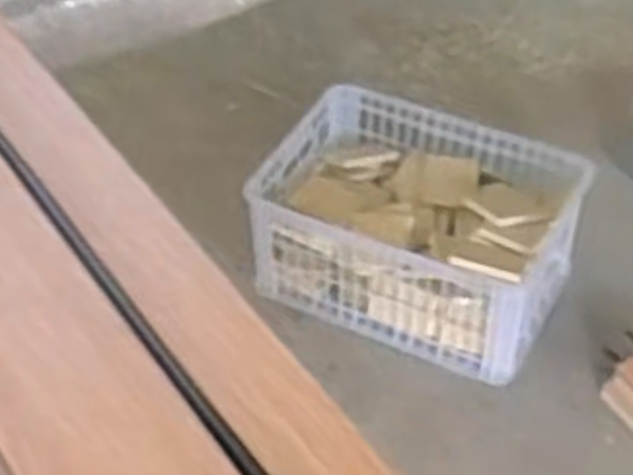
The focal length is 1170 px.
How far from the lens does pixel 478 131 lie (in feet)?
5.848

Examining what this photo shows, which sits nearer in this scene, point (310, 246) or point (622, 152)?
point (310, 246)

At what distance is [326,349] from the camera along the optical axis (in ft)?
5.735

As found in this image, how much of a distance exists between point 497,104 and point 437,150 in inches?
15.71

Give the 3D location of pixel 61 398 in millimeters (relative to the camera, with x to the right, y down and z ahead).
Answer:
(-81, 51, 371)

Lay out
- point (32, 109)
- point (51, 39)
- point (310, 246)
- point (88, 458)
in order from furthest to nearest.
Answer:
1. point (310, 246)
2. point (51, 39)
3. point (32, 109)
4. point (88, 458)

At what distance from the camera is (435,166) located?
178.7cm

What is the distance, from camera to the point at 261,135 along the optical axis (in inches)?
85.63

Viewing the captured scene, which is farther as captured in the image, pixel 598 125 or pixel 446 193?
pixel 598 125

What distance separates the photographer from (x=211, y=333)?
40.5 centimetres

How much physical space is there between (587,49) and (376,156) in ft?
2.056

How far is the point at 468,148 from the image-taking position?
1784 mm

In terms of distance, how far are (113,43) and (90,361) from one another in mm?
408

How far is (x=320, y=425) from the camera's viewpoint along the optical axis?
1.247 ft

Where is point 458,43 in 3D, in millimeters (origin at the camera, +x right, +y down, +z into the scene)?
(272, -372, 2242)

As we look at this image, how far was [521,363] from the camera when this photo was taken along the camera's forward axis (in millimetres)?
1695

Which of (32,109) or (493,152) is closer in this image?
(32,109)

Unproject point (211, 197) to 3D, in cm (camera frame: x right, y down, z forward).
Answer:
(-19.6, -7.5, 218.5)

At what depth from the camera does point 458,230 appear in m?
1.666

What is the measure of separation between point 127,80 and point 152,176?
0.180 meters

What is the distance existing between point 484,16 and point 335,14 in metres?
0.318

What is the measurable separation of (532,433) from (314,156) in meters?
0.519

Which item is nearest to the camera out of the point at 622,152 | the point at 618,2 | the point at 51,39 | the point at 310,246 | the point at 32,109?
the point at 32,109
